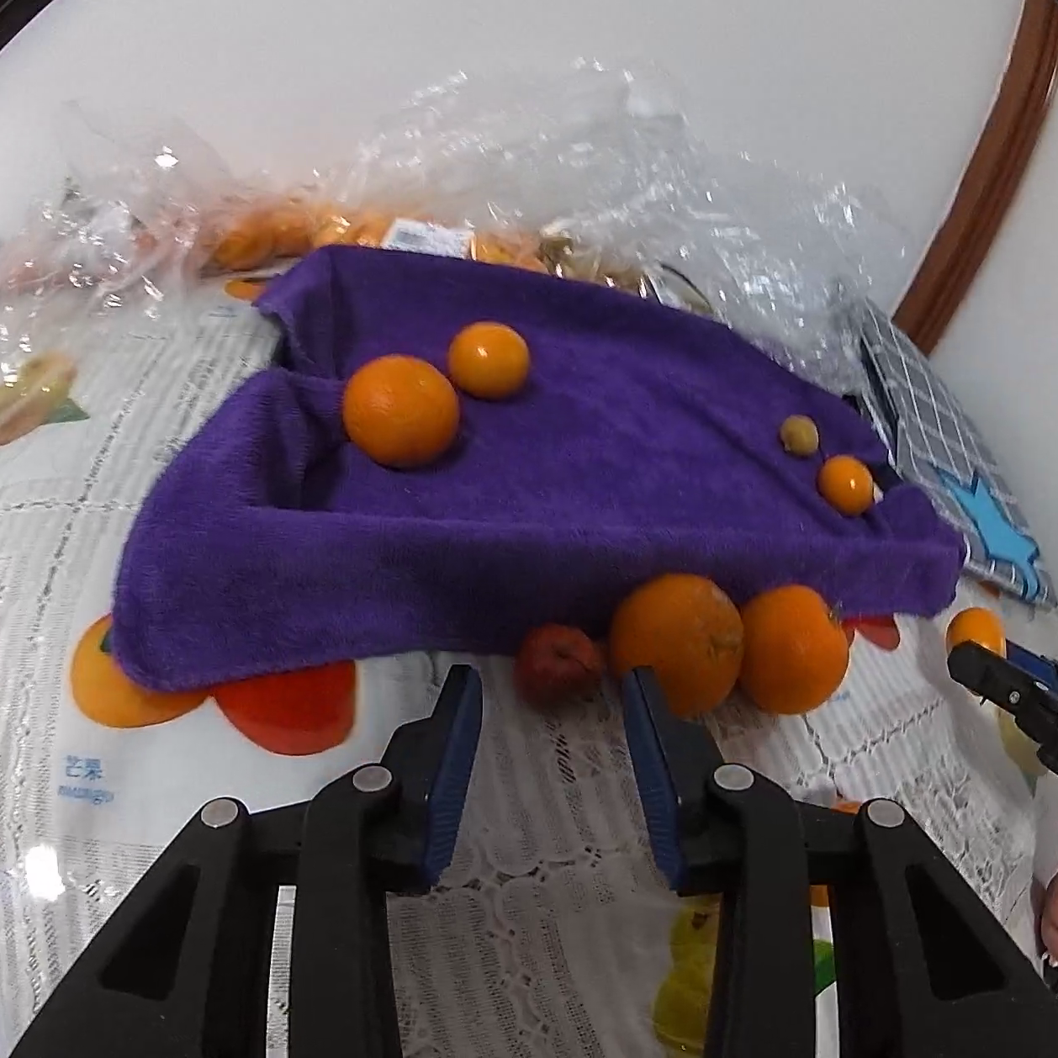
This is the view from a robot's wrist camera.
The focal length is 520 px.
**Question:** Does the small red fruit at (559, 664) measure less than 1 centimeter in width? Reply YES or NO.
**Answer:** NO

**Question:** would the small red fruit at (559, 664) travel farther from the camera or closer to it on its way to the purple towel at (638, 460)?
**Answer:** farther

**Question:** The purple towel at (638, 460) remains still. In the picture, must the small red fruit at (559, 664) travel down or up to get to it?
**Answer:** up

